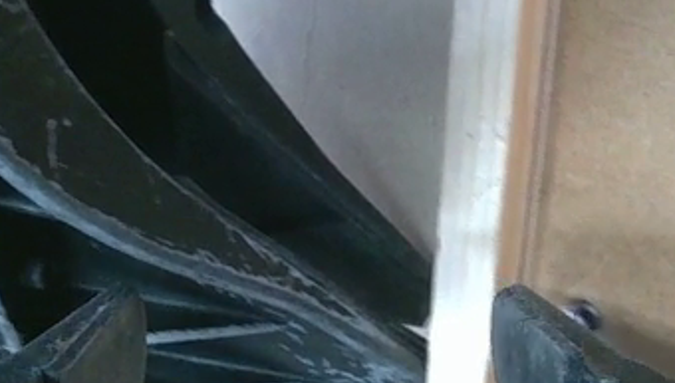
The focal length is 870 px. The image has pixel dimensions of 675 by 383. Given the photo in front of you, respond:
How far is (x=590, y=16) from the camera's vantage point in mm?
142

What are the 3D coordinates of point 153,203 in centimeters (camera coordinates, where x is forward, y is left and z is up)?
(14.0, 3.0, -0.2)

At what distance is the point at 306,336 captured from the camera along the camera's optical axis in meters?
0.166

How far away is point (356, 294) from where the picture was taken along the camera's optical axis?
7.44 inches

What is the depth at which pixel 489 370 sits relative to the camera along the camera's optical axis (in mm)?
167

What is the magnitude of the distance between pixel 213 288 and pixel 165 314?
0.012m

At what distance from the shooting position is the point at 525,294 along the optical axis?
13.8cm

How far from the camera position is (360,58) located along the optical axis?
20.1cm

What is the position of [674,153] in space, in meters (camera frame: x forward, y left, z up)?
(0.134, -0.052, 0.006)

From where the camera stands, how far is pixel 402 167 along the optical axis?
19.8 centimetres

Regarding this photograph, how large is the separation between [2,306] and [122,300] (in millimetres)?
28

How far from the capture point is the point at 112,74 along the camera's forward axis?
0.162m

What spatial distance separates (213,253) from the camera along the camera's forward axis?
0.146 metres

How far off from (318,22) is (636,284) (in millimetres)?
104

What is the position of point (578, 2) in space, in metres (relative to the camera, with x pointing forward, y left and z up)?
(0.143, -0.039, 0.031)
